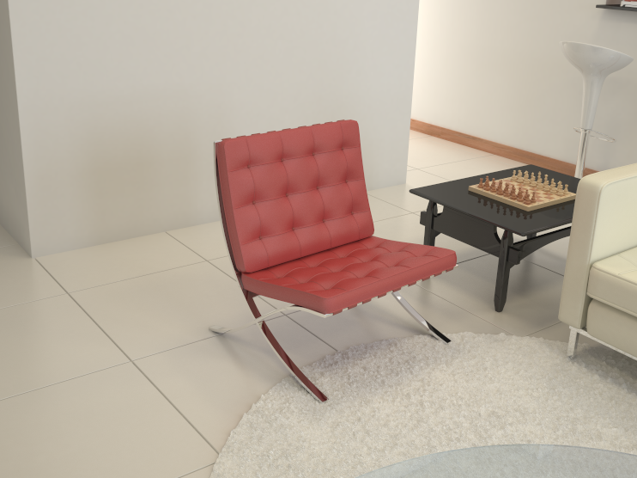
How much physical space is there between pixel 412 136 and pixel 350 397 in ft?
13.4

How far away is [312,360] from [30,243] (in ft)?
5.43

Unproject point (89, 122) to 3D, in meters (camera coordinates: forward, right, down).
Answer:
(3.71, -1.12, -0.57)

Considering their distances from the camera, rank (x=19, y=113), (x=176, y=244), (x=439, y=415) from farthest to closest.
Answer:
(x=176, y=244) → (x=19, y=113) → (x=439, y=415)

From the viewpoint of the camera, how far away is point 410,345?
10.1ft

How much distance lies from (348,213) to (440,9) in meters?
3.56

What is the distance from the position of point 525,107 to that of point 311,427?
3849 mm

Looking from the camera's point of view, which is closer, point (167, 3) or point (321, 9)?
point (167, 3)

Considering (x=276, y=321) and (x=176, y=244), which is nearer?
(x=276, y=321)

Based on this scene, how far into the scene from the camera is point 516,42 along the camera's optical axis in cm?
560

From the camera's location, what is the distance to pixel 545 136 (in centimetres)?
556

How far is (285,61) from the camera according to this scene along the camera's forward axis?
14.0 feet

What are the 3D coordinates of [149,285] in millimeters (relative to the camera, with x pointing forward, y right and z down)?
(3514, -775, 214)

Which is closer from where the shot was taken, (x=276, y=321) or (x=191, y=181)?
(x=276, y=321)

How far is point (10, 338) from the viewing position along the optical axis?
9.92 feet

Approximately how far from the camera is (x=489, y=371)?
2.89 metres

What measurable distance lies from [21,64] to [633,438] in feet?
9.64

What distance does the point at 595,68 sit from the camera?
4599mm

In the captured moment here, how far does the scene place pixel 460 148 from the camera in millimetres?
6126

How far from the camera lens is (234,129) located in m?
4.22

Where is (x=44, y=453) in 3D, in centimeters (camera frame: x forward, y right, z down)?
(238, -84, 66)

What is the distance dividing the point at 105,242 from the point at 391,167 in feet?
6.48

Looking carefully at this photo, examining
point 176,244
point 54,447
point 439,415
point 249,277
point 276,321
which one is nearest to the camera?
point 54,447
